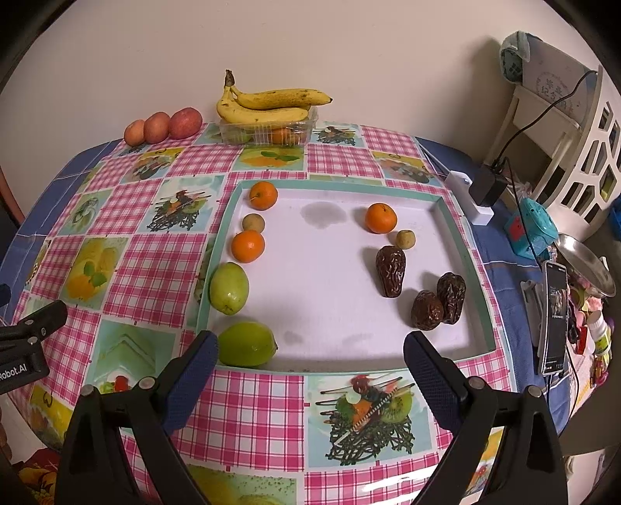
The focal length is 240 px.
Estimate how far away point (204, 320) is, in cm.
19.3
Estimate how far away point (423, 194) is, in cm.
30.1
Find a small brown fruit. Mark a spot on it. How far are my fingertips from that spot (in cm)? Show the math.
Where the fingertips would meet: pixel (311, 332), depth ≈ 12.9 cm
Small brown fruit: pixel (253, 222), depth ≈ 25.9 cm
Ahead = object depth − fingertip depth = 25.9 − 12.9 = 13.0 cm
Right of the fingertips ≈ -6.4 cm
Down from the fingertips ≈ -8.6 cm
Straight-line distance = √(ahead² + right² + down²) = √(13.0² + (-6.4)² + (-8.6)²) = 16.8 cm
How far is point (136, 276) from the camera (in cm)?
23.3
